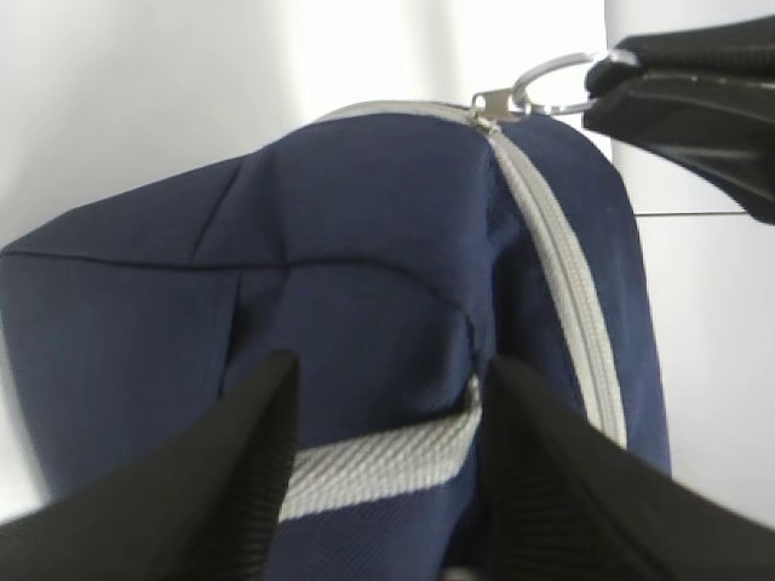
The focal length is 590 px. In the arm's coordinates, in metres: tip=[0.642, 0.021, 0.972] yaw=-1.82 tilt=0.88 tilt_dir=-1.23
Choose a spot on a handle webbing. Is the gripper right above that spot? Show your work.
Handle webbing: pixel (377, 473)
Where the gripper would land: (351, 418)
Error right in the image ≈ 0.001 m
Error up in the image ≈ -0.010 m
Image right, in the arm's axes = (cos(yaw), sin(yaw)) = (cos(-1.82), sin(-1.82)) = (-0.247, -0.969)
Image up, in the arm's axes = (-sin(yaw), cos(yaw)) = (0.969, -0.247)
Move = error right · image right + error up · image up = 0.001 · (-0.247, -0.969) + (-0.010) · (0.969, -0.247) = (-0.010, 0.002) m
Goal = tip + move = (0.642, 0.021) + (-0.010, 0.002) = (0.632, 0.023) m
Length of the move = √((-0.010)² + 0.002²) = 0.010 m
Lined up (within 0.02 m)? 0.010 < 0.02, so yes
